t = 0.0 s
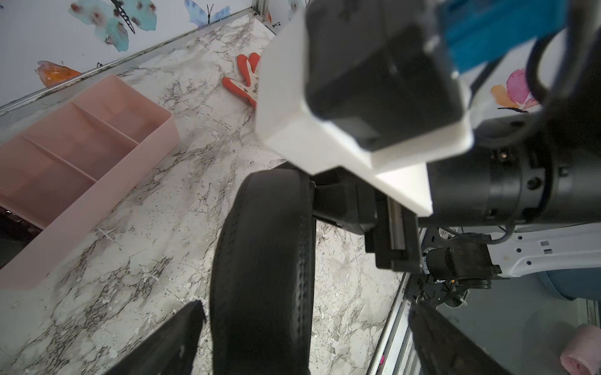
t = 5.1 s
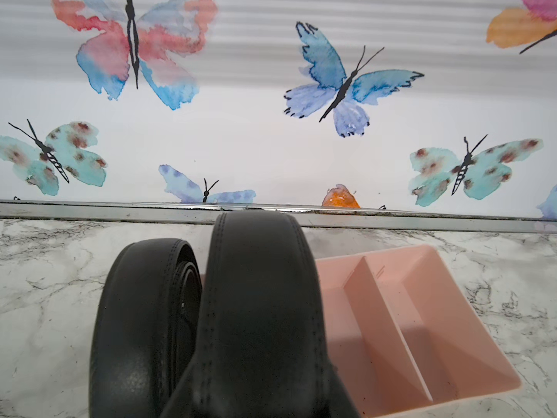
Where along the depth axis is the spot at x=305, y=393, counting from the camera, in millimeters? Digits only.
62
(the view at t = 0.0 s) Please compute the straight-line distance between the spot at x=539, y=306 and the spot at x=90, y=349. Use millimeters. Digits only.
942
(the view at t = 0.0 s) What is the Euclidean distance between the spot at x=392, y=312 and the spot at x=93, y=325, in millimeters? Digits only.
487
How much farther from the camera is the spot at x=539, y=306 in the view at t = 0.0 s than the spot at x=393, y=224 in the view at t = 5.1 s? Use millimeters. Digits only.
147
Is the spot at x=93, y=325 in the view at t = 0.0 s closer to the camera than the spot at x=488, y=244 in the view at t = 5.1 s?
Yes
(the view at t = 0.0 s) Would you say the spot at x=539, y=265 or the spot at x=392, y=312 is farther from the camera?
spot at x=392, y=312
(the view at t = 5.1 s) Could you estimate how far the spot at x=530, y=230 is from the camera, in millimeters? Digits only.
424
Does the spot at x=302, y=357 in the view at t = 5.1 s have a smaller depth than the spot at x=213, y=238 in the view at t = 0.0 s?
Yes
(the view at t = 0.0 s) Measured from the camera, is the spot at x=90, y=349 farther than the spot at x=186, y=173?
No
